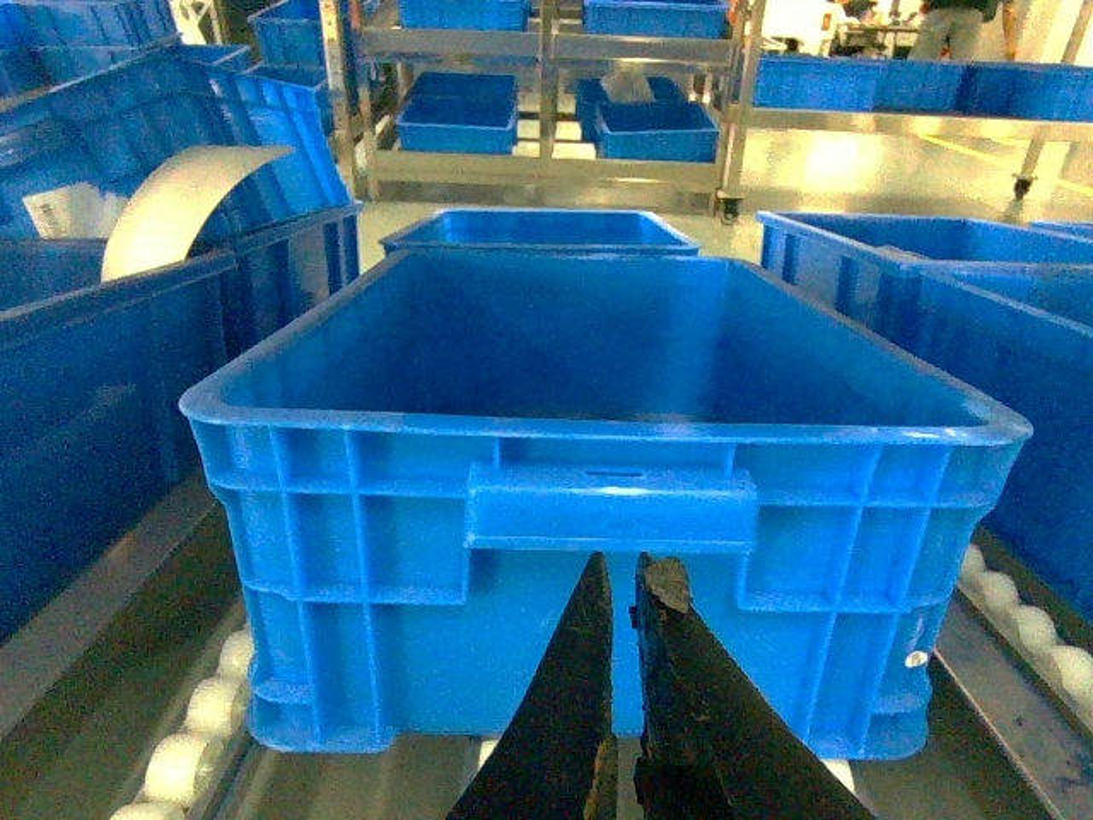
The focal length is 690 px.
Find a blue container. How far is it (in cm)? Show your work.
Pixel: (422, 468)
Edges: (221, 499), (992, 507)
Apparent size = √((992 - 221)² + (507 - 499)²) = 771 px
True size ≈ 29.2 cm
Distance from the camera = focal length · true size / apparent size = 690 · 29.2 / 771 = 26.1 cm
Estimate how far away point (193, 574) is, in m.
0.428
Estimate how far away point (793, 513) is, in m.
0.260
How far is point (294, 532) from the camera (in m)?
0.257
